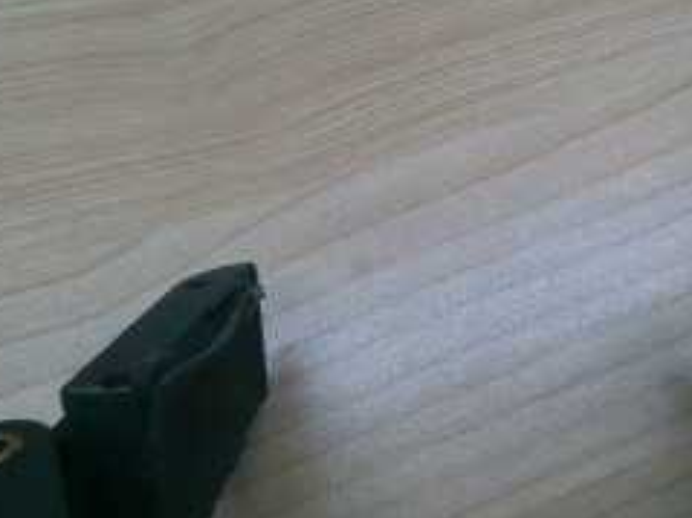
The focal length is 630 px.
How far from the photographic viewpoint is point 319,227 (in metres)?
0.12

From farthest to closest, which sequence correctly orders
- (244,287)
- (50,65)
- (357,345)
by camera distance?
1. (50,65)
2. (357,345)
3. (244,287)

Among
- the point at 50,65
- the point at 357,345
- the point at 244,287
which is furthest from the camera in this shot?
the point at 50,65

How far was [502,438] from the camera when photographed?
0.340ft

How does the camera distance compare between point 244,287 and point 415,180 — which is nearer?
point 244,287

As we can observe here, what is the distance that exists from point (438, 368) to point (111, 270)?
0.06 metres

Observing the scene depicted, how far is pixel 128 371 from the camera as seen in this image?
66 millimetres

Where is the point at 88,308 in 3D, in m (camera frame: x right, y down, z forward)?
(-0.046, 0.009, 0.121)

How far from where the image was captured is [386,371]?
11.1cm

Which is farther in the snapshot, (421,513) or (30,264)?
(30,264)

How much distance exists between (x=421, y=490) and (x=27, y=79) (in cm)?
12.2

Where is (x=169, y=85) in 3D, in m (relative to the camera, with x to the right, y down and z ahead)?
(-0.038, -0.038, 0.145)

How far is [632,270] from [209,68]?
101mm

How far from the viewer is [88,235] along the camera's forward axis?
0.420 feet

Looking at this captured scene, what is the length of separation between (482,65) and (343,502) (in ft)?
0.32

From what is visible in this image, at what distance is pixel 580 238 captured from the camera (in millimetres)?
119

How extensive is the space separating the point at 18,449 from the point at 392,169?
0.09m

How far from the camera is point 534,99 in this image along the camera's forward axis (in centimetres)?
13.5

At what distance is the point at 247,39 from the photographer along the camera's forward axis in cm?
15.0

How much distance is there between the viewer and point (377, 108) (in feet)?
0.45

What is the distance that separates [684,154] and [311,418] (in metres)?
0.09

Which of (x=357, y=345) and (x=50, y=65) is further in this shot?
(x=50, y=65)

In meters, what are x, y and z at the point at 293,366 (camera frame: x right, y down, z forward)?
(-0.009, 0.019, 0.113)
